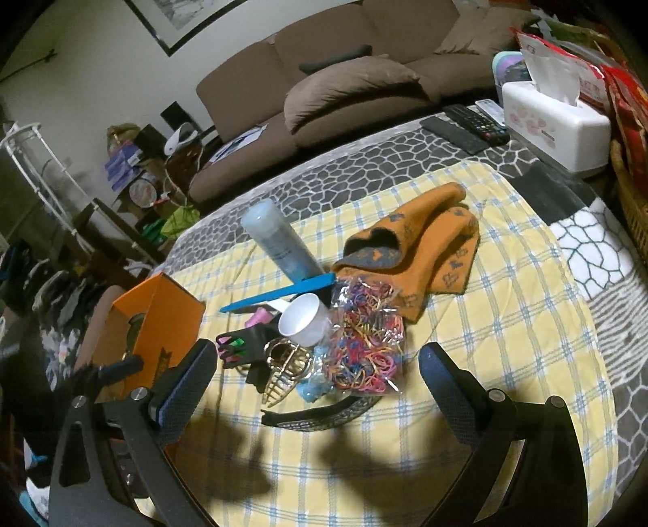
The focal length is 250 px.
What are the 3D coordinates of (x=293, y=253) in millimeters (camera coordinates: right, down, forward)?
(-23, -14, 227)

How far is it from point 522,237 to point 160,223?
182.6 centimetres

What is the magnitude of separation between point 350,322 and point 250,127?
153.2 centimetres

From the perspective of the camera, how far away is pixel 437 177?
298mm

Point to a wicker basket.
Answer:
(632, 195)

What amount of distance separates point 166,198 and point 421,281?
147.7cm

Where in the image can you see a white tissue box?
(555, 126)

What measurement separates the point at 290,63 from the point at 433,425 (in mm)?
1618

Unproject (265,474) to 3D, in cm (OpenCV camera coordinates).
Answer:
(-4.8, 18.9, 16.9)

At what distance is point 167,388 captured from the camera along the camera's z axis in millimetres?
68

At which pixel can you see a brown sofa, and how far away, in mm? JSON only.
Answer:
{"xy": [365, 81], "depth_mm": 672}

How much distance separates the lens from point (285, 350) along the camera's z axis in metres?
0.21

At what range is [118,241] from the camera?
1323mm

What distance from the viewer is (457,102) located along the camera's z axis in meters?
0.70

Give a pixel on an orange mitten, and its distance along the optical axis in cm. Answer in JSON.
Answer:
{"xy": [425, 260], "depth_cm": 19.3}

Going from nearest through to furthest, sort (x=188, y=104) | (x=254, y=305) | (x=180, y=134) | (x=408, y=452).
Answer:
(x=408, y=452), (x=254, y=305), (x=180, y=134), (x=188, y=104)

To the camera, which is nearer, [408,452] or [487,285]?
[408,452]

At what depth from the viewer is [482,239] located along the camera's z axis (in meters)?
0.21

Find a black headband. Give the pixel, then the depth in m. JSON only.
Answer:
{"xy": [320, 416], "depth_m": 0.162}

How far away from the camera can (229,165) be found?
98.1 cm

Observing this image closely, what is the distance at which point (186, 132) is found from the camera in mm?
1075

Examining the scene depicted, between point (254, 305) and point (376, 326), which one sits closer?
point (376, 326)
